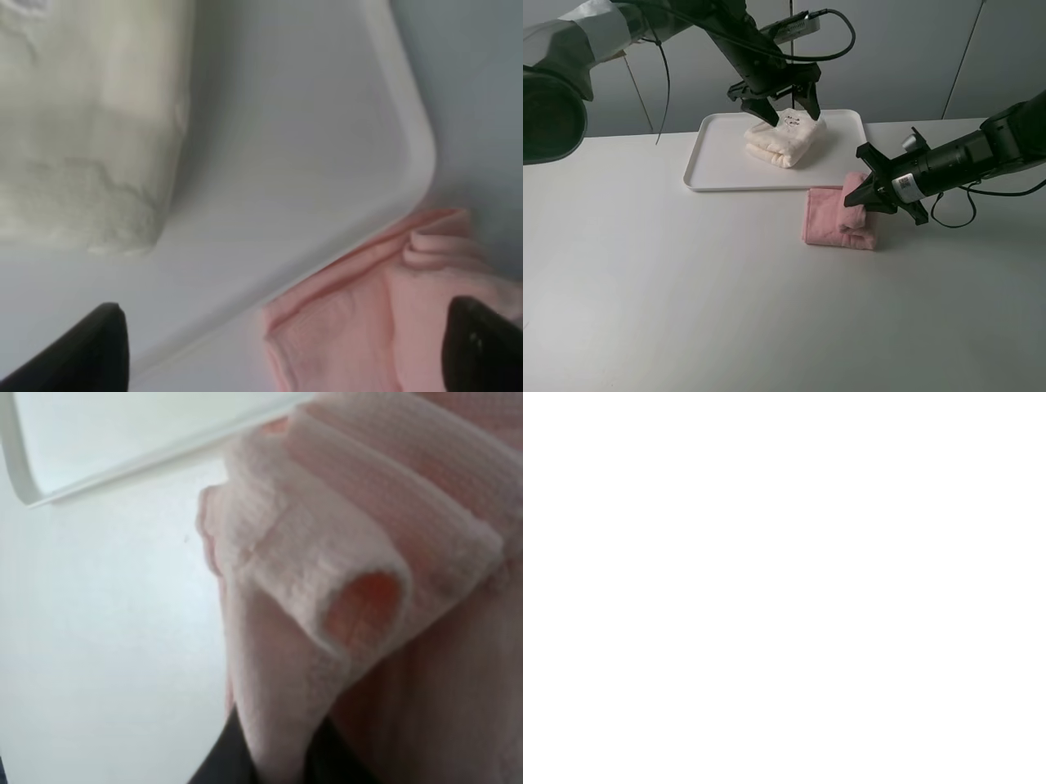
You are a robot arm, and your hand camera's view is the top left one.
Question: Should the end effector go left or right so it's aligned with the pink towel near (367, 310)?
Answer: Right.

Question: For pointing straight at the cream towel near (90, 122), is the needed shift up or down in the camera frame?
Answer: Up.

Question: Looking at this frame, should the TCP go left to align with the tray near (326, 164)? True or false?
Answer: False.

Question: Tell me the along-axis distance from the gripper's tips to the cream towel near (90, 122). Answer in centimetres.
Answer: 4.6 cm.

